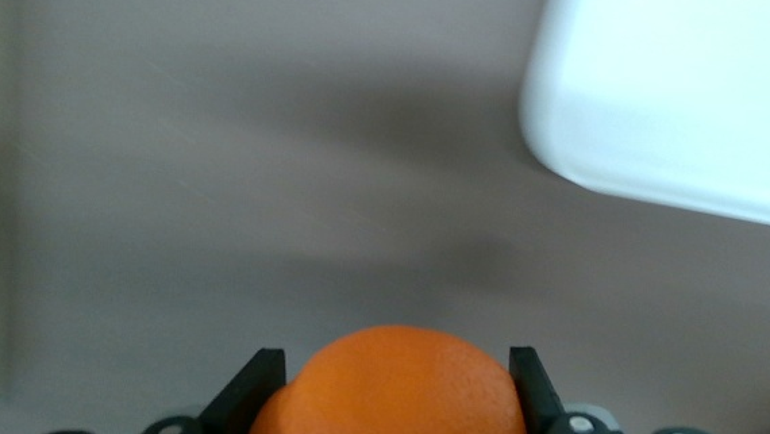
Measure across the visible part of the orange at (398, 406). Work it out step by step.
Actual size: about 6.0 cm
Endpoints: (262, 406), (519, 406)
Size in the image = 519 - 262 = 257 px
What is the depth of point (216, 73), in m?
0.231
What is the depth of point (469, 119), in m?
0.242
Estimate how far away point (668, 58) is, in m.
0.234
